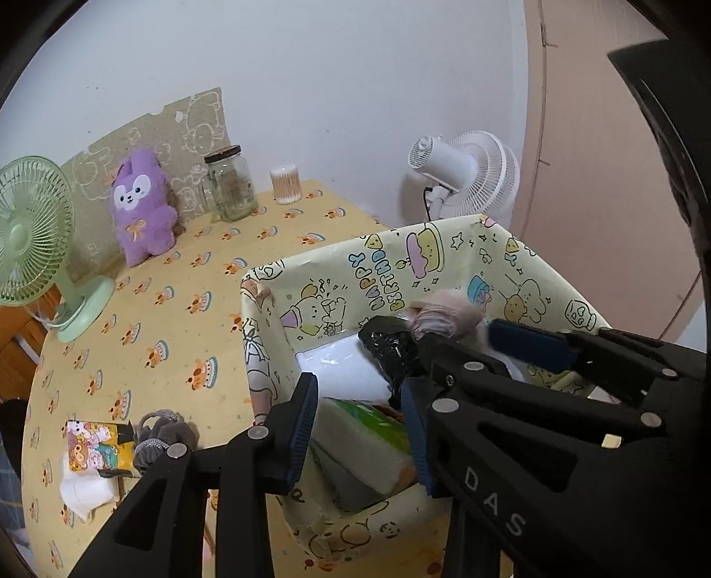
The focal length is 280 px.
Input: Q: distance between the spot at pixel x=259, y=479 and the table at x=175, y=275?
A. 1883mm
B. 681mm
C. 410mm
D. 1133mm
Output: C
Input: Which object, the spot at pixel x=158, y=449 or the table at x=175, y=275, has more distance to the camera?
A. the spot at pixel x=158, y=449
B. the table at x=175, y=275
Output: B
Input: Which is closer: the spot at pixel x=147, y=342, the spot at pixel x=259, y=479?
A. the spot at pixel x=259, y=479
B. the spot at pixel x=147, y=342
Output: A
Input: Estimate the camera's range to the spot at pixel x=322, y=136.
A. 1235mm
B. 2607mm
C. 585mm
Output: C
Input: What's the z-distance of the spot at pixel x=439, y=221 from the camera?
A. 64mm
B. 94mm
C. 137mm
D. 200mm
Output: D
Input: Report the depth value at the spot at pixel x=583, y=352.
A. 25mm
B. 49mm
C. 95mm
Output: C
Input: What distance is the spot at pixel x=410, y=181 from the camera at?
A. 407mm
B. 781mm
Output: B
